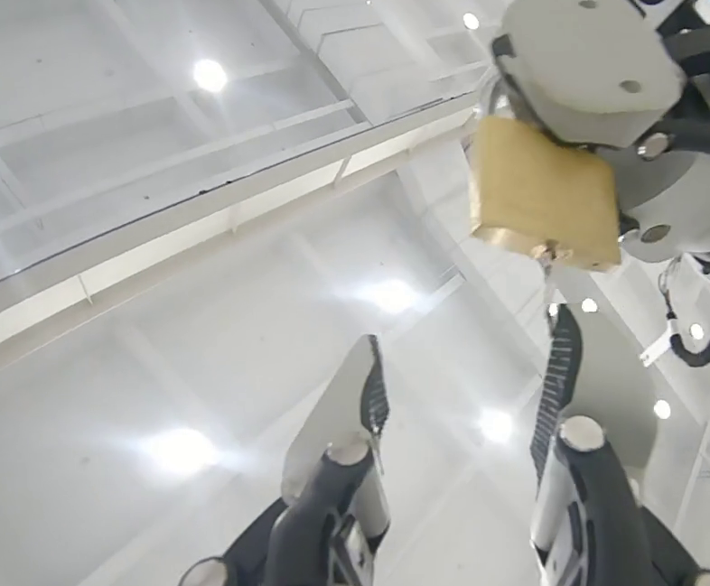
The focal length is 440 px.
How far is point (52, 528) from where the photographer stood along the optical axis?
10.301 ft

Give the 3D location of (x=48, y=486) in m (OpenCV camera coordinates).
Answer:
(-2.169, 1.358, 3.242)

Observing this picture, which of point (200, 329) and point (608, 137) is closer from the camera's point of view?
point (608, 137)

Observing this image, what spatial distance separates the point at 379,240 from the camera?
4561 mm

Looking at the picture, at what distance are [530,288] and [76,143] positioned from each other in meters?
4.482

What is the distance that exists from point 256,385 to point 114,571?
1.678m

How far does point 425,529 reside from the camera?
147.18 inches

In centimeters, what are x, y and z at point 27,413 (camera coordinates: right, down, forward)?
(-233.8, 86.2, 336.9)

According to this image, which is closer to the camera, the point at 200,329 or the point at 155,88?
the point at 200,329

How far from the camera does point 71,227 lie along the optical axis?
398.2cm

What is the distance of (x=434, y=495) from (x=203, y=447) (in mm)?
2082

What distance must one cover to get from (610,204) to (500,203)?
0.104ft

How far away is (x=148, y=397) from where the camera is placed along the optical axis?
12.180 feet

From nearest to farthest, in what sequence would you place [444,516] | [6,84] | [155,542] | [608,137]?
[608,137]
[155,542]
[444,516]
[6,84]

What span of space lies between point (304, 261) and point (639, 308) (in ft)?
12.142

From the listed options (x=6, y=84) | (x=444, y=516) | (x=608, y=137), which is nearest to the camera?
(x=608, y=137)

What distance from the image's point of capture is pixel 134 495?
3.427 metres

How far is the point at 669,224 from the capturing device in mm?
146

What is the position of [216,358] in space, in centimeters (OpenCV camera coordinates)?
(-114.6, 55.4, 394.6)

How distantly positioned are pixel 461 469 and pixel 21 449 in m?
3.519

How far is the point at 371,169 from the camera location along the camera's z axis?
4333mm

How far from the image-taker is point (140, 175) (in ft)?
13.907

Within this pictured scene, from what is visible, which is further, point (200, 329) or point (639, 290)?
point (639, 290)
